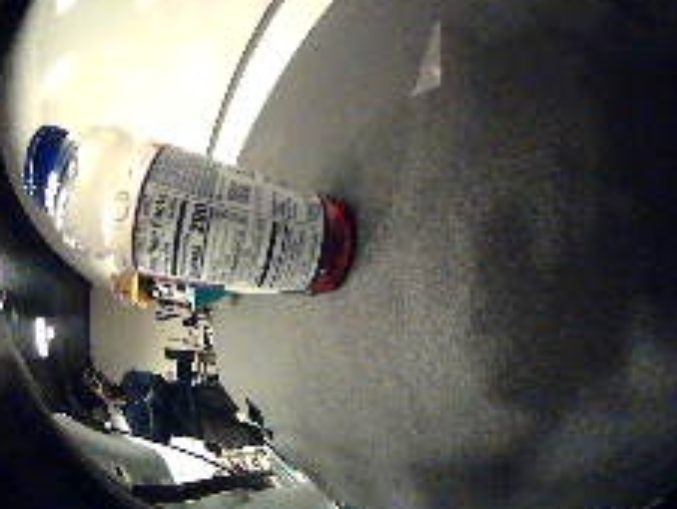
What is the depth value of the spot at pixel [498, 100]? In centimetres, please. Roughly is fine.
6 centimeters.
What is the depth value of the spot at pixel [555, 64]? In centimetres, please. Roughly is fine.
4 centimeters.
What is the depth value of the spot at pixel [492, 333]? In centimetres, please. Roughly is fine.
7 centimeters.
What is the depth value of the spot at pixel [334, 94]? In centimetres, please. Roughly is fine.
20 centimeters.
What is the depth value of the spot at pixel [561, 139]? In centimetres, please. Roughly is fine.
5 centimeters.
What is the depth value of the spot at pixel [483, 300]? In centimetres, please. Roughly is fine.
7 centimeters.
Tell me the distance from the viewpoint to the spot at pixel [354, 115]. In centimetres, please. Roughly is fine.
16 centimeters.
